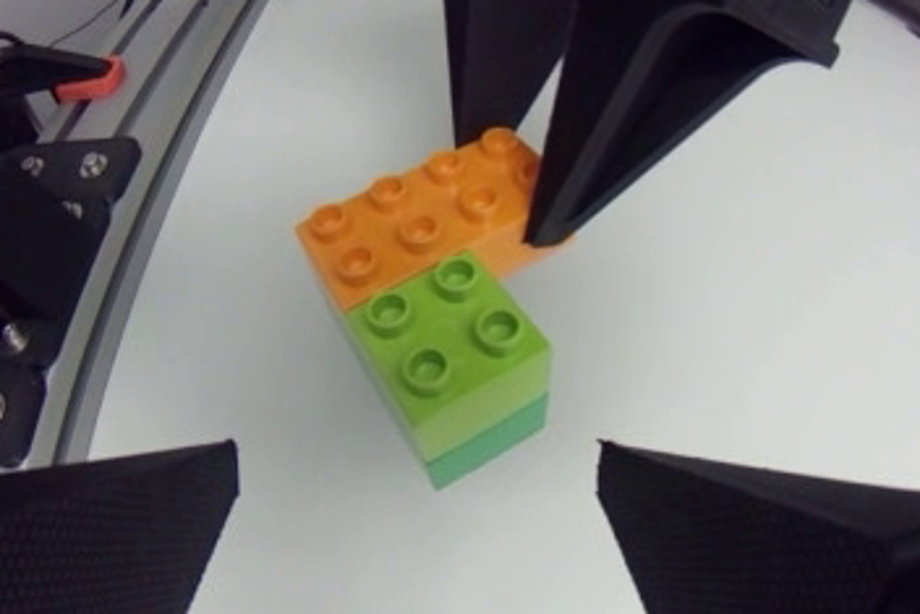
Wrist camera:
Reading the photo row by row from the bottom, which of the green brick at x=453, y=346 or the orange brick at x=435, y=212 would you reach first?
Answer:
The green brick.
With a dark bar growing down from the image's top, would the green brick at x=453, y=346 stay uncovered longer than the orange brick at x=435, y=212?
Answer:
Yes.
